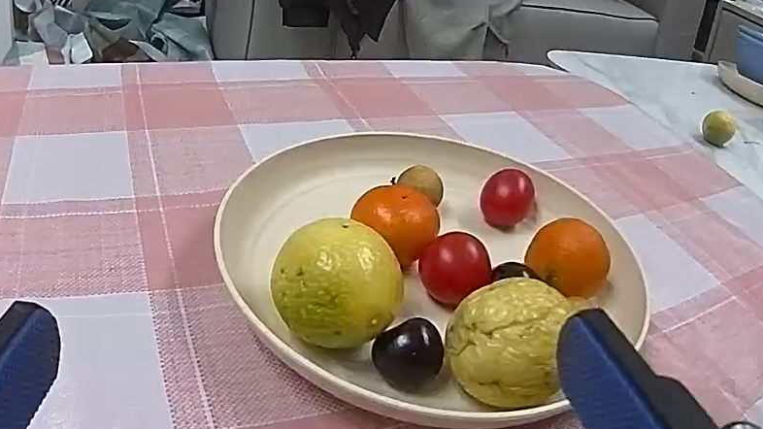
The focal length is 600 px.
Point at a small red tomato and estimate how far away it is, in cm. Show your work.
Pixel: (454, 264)
Edges: (424, 287), (484, 246)
Size in pixels = sqrt((484 - 424)^2 + (287 - 246)^2) = 73 px
Physical size ≈ 3.0 cm
Distance = focal length * physical size / size in pixels = 600 * 3.0 / 73 = 24.7 cm
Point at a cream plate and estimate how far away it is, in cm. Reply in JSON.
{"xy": [314, 181], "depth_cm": 31.2}
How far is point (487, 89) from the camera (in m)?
0.49
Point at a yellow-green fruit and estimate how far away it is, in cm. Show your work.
Pixel: (335, 281)
Edges: (311, 223), (362, 344)
Size in pixels = sqrt((362 - 311)^2 + (344 - 223)^2) = 131 px
Physical size ≈ 4.7 cm
Distance = focal length * physical size / size in pixels = 600 * 4.7 / 131 = 21.5 cm
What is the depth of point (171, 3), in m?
1.68
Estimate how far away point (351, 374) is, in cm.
20.6
